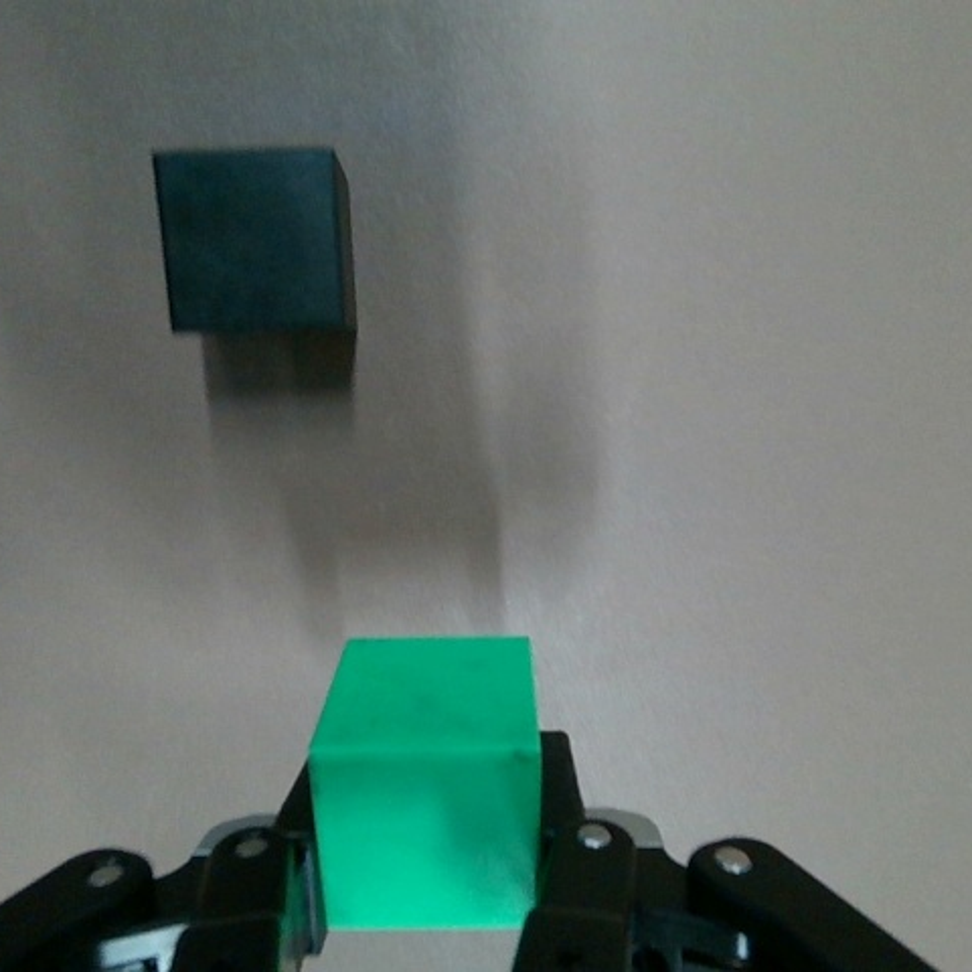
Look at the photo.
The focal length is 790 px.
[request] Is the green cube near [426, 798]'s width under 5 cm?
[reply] Yep
